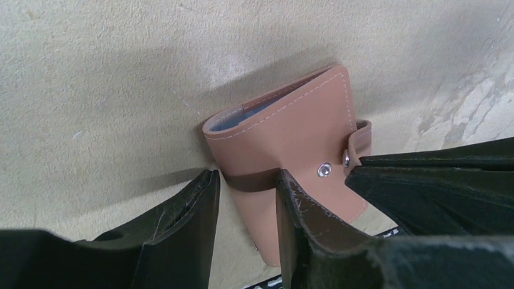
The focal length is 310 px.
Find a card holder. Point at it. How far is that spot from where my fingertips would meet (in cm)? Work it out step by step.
Where the fingertips would meet: pixel (246, 176), depth ≈ 14.8 cm
Card holder: pixel (291, 130), depth ≈ 14.1 cm
Ahead = object depth − fingertip depth = 14.1 − 14.8 = -0.7 cm
Right of the fingertips ≈ 2.0 cm
Down from the fingertips ≈ -2.2 cm
Distance = √(ahead² + right² + down²) = √((-0.7)² + 2.0² + (-2.2)²) = 3.1 cm
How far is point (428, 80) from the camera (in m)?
0.20
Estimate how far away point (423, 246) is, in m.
0.03
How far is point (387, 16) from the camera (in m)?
0.16
